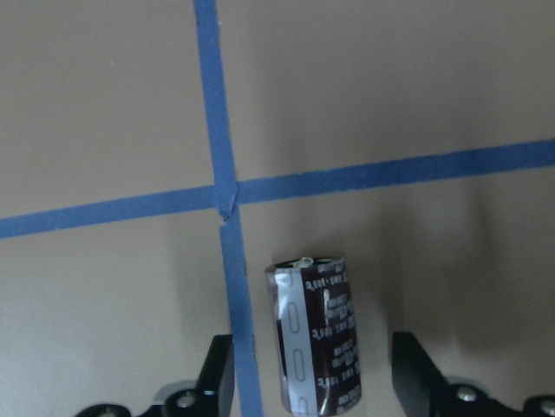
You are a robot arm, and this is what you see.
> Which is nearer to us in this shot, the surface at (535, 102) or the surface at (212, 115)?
The surface at (535, 102).
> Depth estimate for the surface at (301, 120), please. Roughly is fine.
About 17 centimeters.
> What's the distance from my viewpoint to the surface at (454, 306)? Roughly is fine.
About 15 centimeters.
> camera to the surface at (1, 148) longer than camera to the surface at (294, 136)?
Yep.
